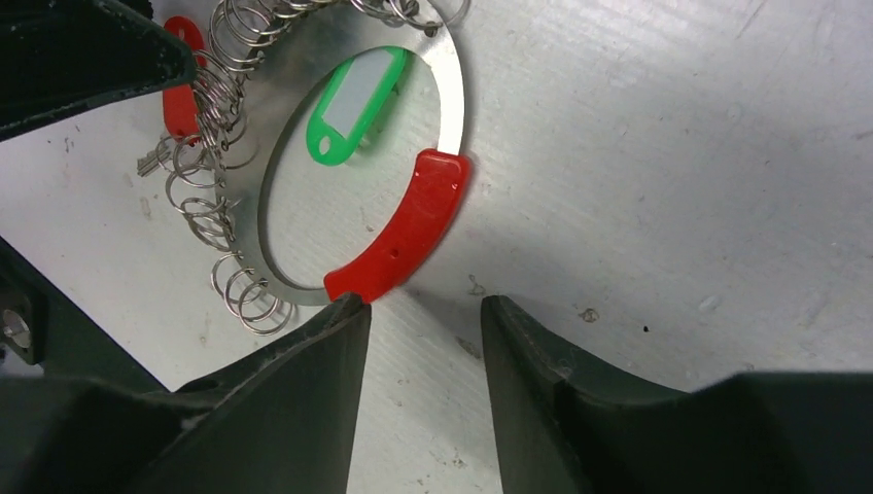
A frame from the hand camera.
from the fingertips, is the red plastic segment @ <402, 247> under 2 inches away -> yep
What distance along the pointing axis separates the jaws from the green tag? Answer in inches. Leave out the unit. -> 2.0
How far left or right should I steer the arm to line up with the green tag? Answer in inches. -> left: 0.7
